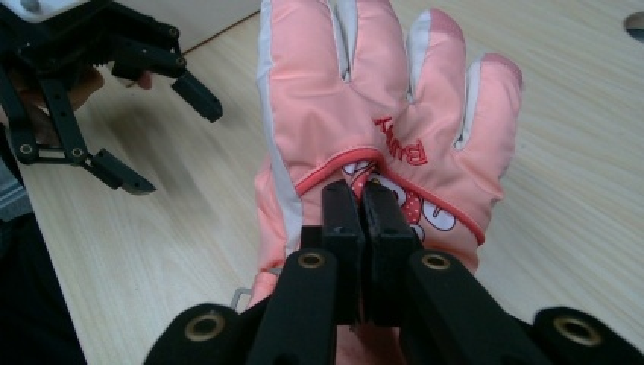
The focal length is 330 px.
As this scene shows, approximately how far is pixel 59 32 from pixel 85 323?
0.618 feet

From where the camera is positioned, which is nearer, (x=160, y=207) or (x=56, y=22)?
(x=56, y=22)

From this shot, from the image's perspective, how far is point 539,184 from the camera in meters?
0.24

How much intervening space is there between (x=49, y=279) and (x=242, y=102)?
10.01 inches

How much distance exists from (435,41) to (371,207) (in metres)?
0.08

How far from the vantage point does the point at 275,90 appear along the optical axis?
0.11 m

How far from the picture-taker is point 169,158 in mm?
285

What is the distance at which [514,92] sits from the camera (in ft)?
0.42

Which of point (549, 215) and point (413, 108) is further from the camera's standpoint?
point (549, 215)

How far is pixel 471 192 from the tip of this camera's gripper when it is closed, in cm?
4.3

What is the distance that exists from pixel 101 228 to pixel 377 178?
24.5 cm

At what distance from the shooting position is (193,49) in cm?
35.4

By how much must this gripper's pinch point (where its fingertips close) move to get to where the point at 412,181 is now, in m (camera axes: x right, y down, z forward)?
(0.023, -0.007, 0.003)

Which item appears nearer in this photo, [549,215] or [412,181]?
[412,181]

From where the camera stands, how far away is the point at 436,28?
13.6cm

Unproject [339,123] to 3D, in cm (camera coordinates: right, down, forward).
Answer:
(0.6, -1.9, 10.6)

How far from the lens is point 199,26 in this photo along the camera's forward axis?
13.49 inches

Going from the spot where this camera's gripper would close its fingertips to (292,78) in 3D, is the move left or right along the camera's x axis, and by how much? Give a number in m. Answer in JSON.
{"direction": "left", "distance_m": 0.018}

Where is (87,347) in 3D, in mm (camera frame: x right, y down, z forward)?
(-155, 109, 217)

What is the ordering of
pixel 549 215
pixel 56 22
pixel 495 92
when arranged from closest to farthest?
pixel 495 92 < pixel 56 22 < pixel 549 215

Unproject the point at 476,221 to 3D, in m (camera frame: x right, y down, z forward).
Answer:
(0.052, 0.013, 0.112)

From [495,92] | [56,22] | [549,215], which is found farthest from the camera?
[549,215]

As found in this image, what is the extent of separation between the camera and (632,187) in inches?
8.95

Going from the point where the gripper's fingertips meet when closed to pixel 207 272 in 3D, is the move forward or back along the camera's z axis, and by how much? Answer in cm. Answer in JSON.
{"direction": "forward", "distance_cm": 11.9}

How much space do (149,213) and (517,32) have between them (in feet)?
1.20

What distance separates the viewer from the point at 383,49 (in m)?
0.12

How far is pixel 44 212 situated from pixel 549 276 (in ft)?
1.25
